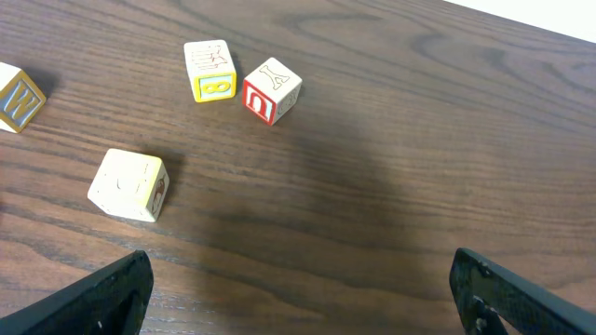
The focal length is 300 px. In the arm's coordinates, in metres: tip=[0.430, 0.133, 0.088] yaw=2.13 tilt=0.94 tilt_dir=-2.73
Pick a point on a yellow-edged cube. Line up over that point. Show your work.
Yellow-edged cube: at (21, 96)
Spot straight below the gripper: (263, 301)
Gap right in the picture ≈ -0.154 m
Gap up in the picture ≈ 0.108 m
Picture right, in the arm's axes = (cos(yaw), sin(yaw)) = (cos(2.13), sin(2.13)) = (-0.531, 0.848)
Picture up, in the arm's axes = (-sin(yaw), cos(yaw)) = (-0.848, -0.531)
Move = gap right · picture right + gap up · picture up = -0.154 · (-0.531, 0.848) + 0.108 · (-0.848, -0.531) = (-0.010, -0.188) m
Target = tip + move = (0.430, 0.133) + (-0.010, -0.188) = (0.420, -0.055) m
Length of the move = √((-0.010)² + (-0.188)²) = 0.188 m
Lined up before moving (within 0.02 m)? 0.188 ≥ 0.02, so no
